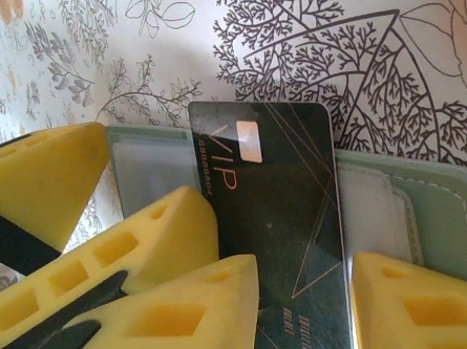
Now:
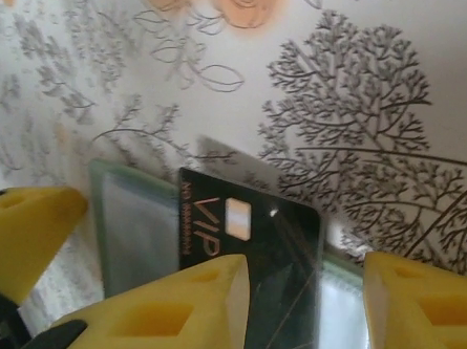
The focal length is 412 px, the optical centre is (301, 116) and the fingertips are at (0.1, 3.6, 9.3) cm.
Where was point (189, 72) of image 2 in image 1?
[155, 20]
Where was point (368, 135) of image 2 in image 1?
[295, 20]
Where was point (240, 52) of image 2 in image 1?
out of view
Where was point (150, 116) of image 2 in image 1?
[133, 75]
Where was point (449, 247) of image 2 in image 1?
[377, 106]
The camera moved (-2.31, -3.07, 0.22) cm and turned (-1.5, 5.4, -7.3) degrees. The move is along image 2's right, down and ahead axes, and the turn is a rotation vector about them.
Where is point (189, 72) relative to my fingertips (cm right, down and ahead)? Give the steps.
Same point in image 1: (155, 20)
Lens distortion: small
With the camera's turn undone = (155, 20) rotated by (1.5, -5.4, 7.3) degrees = (123, -16)
Parallax in y = -16 - 72 = -88 px
Pixels from centre = -16 - 116 = -132 px
Depth = (focal length * move down - pixels from centre * move ahead) / parallax = (412 * (-3.07) - (-132) * 0.22) / (-88) = (-1264.84 - (-29.04)) / (-88) = -1235.8 / (-88) = 14.0 cm
Right of the camera = (x - centre x) * depth / focal length = (189 - 301) * 14.0 / 412 = -3.8 cm
Down from the camera = (y - centre y) * depth / focal length = (72 - 116) * 14.0 / 412 = -1.5 cm
From the fingertips = (right, down, depth) - fingertips = (-3.8, -1.5, 14.0) - (0.1, 3.6, 9.3) = (-3.9, -5.1, 4.7) cm
Between the fingers? no
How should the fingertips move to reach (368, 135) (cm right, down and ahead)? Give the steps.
Same point in image 1: (295, 20)
Lens distortion: small
With the camera's turn undone = (295, 20) rotated by (1.5, -5.4, 7.3) degrees = (269, 6)
Parallax in y = 6 - 135 = -129 px
Pixels from centre = 6 - 116 = -110 px
Depth = (focal length * move down - pixels from centre * move ahead) / parallax = (412 * (-3.07) - (-110) * 0.22) / (-129) = (-1264.84 - (-24.2)) / (-129) = -1240.64 / (-129) = 9.6 cm
Right of the camera = (x - centre x) * depth / focal length = (368 - 301) * 9.6 / 412 = 1.6 cm
Down from the camera = (y - centre y) * depth / focal length = (135 - 116) * 9.6 / 412 = 0.4 cm
From the fingertips = (right, down, depth) - fingertips = (1.6, 0.4, 9.6) - (0.1, 3.6, 9.3) = (1.5, -3.2, 0.3) cm
Between the fingers? no
